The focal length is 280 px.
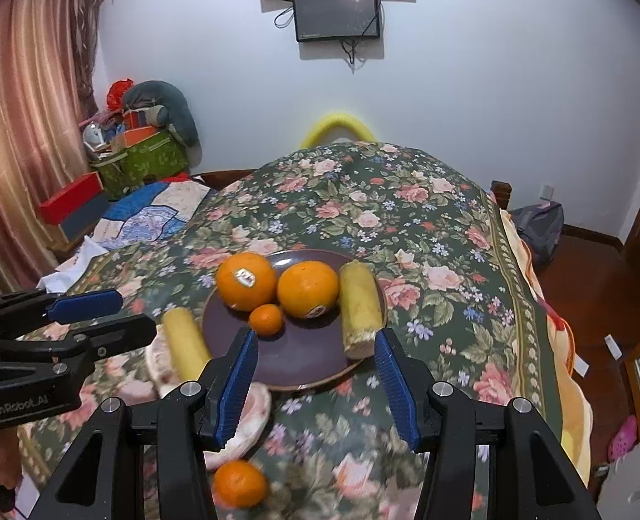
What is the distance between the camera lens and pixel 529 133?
1.063m

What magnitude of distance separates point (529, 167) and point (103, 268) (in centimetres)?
182.7

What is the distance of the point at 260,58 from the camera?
1168mm

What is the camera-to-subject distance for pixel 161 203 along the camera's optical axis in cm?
90.6

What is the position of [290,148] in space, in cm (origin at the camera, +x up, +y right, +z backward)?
(62.6, -16.4, -148.1)

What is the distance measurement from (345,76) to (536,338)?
1.362 meters

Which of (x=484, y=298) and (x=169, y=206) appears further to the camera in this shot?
(x=169, y=206)

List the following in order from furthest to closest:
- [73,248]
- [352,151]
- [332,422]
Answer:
[73,248], [352,151], [332,422]

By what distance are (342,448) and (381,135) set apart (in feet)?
4.682

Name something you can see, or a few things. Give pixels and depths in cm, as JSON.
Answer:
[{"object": "dark purple plate", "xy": [304, 357], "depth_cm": 25.0}, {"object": "floral tablecloth", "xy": [413, 221], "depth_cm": 43.0}, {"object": "loose tangerine", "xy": [239, 484], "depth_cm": 13.5}, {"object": "small tangerine", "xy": [267, 319], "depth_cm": 26.1}]

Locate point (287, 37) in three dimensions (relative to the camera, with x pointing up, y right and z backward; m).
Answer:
(1.118, -0.154, -1.075)

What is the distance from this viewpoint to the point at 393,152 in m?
0.614

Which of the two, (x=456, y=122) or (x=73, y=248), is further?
(x=456, y=122)

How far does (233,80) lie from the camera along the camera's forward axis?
4.163 ft

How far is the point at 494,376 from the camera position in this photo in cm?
22.1

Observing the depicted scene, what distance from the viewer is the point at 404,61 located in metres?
1.051

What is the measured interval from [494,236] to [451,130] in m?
1.069

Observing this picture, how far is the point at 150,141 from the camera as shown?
1.286 meters
